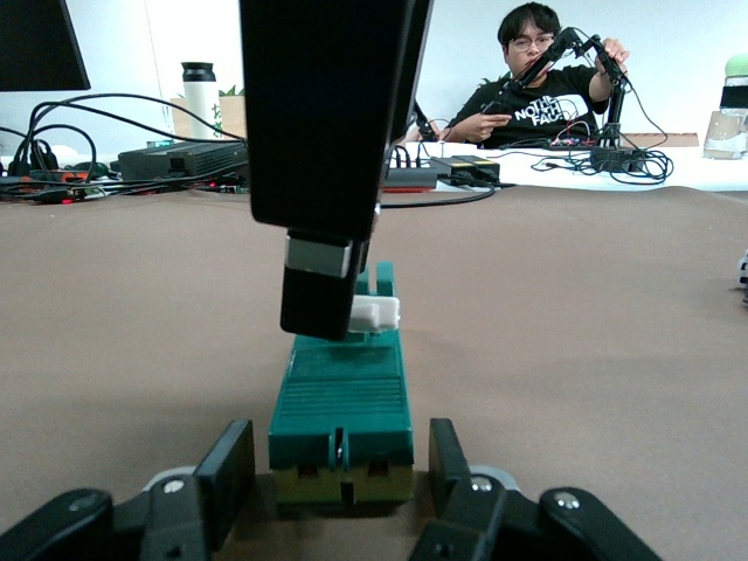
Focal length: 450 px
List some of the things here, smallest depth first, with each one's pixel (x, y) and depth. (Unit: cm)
green plastic connector: [340, 430]; 13.5 cm
black monitor: [39, 48]; 70.3 cm
black power adapter: [455, 171]; 72.7 cm
black power adapter: [485, 170]; 72.9 cm
black power adapter: [602, 159]; 86.0 cm
white thermos bottle: [201, 94]; 99.0 cm

